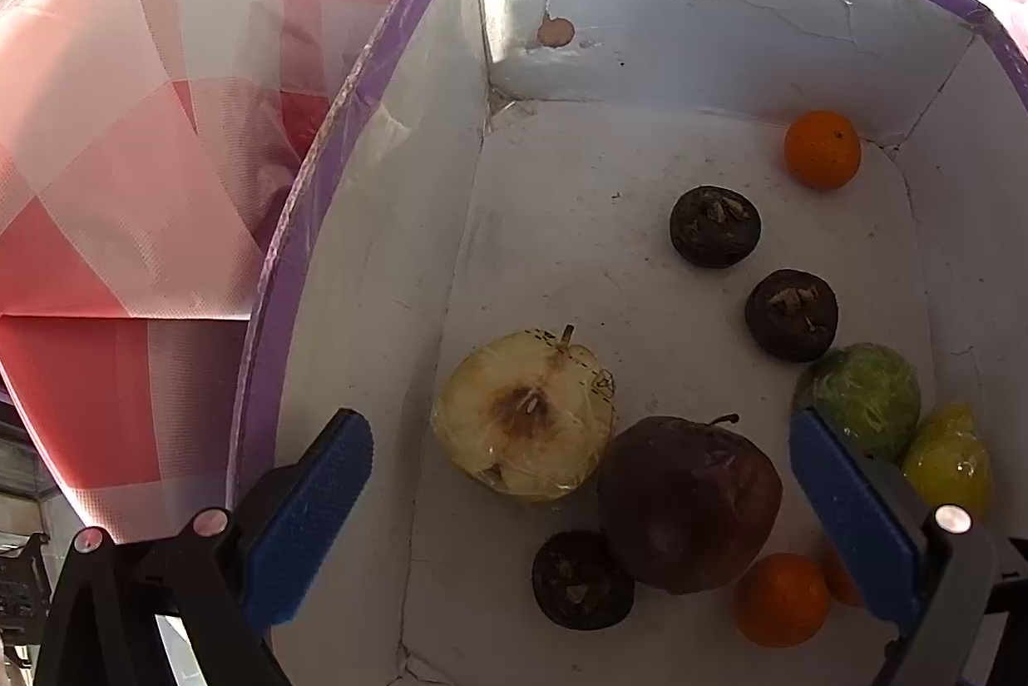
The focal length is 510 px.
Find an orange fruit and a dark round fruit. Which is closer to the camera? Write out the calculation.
Orange fruit: pixel (781, 599), depth ≈ 14.6 cm
Dark round fruit: pixel (711, 224), depth ≈ 21.7 cm
Comparison: 14.6 < 21.7
Closer: orange fruit
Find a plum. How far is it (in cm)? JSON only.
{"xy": [689, 494], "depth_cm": 13.4}
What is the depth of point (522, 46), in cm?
23.5
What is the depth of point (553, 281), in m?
0.229
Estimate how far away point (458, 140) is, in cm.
21.7
